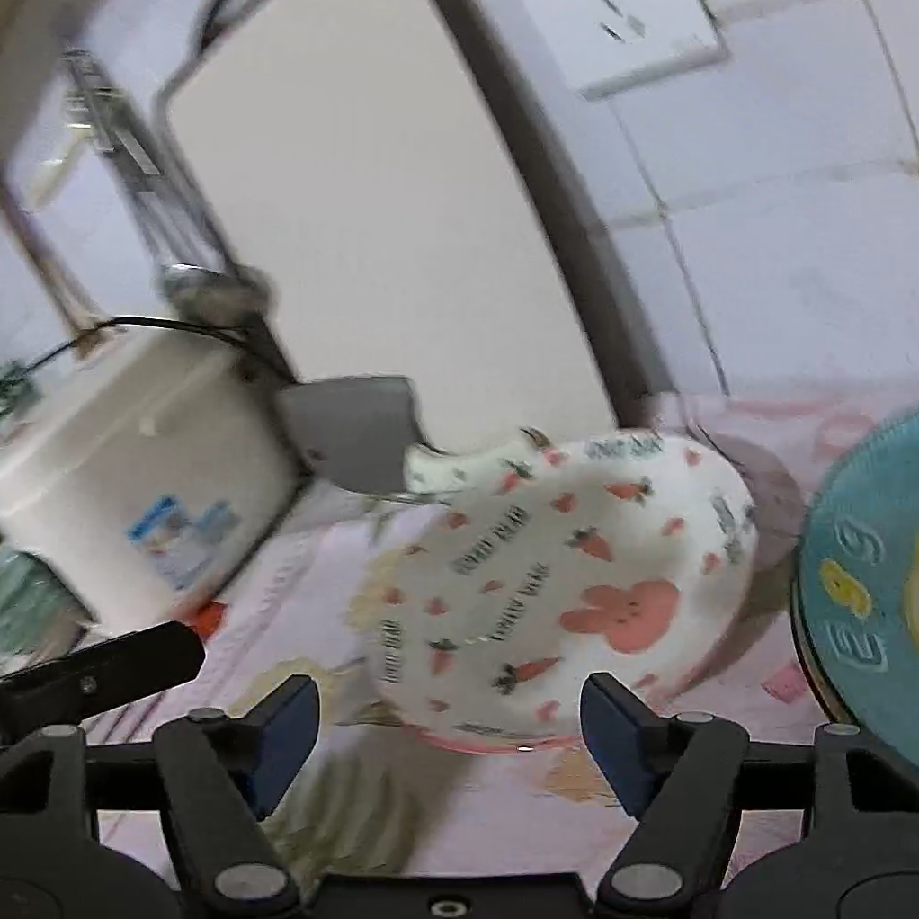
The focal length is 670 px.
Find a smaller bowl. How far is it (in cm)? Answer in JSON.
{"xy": [610, 553], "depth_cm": 34.0}
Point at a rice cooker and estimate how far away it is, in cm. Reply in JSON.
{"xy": [150, 472], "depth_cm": 47.9}
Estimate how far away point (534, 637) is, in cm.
32.4
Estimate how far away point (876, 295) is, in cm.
29.4
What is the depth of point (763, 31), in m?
0.223
